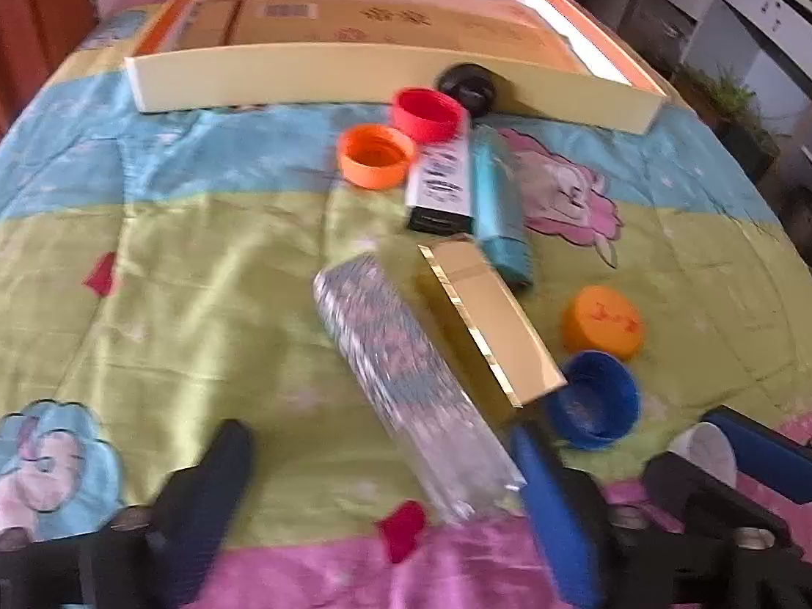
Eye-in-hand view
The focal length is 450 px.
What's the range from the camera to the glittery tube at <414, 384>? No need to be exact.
roughly 5 inches
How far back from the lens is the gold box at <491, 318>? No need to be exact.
roughly 5 inches
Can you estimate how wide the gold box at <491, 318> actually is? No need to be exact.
roughly 1 inch
